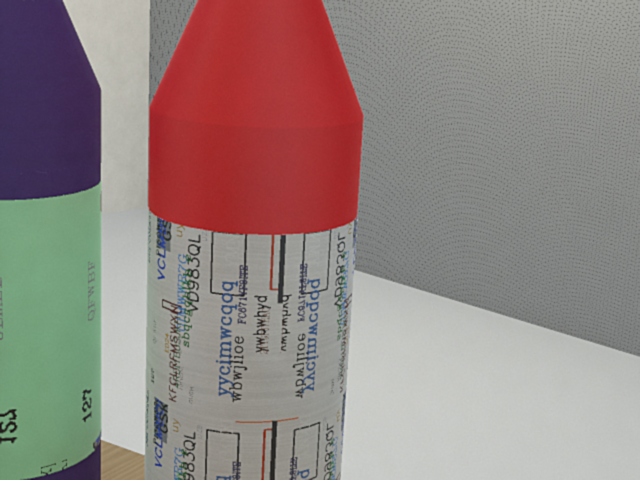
Question: Hey, which is nearer the camera, the spot at pixel x=318, y=259 or the spot at pixel x=144, y=170? Reply in plain English.
Answer: The spot at pixel x=318, y=259, by the look of it.

Question: what depth is the spot at pixel x=259, y=313 at
Reply in plain English.
Answer: It's about 0.36 m away.

Question: farther from camera: the spot at pixel x=93, y=260 or the spot at pixel x=614, y=366? Reply in plain English.
Answer: It's the spot at pixel x=614, y=366.

Question: So how far away from us is the spot at pixel x=337, y=16 in this picture? Reply in plain English.
Answer: Close to 3.33 m.

Question: How far is the spot at pixel x=140, y=384 from where the picture was taken? Reply in plain English.
Answer: Approximately 2.44 m.

Question: Find the distance between the spot at pixel x=259, y=313 and the spot at pixel x=93, y=260. Reply in plain English.
Answer: About 0.09 m.

Question: The spot at pixel x=614, y=366 and the spot at pixel x=337, y=16: distance? Reply in plain English.
Answer: approx 1.38 m

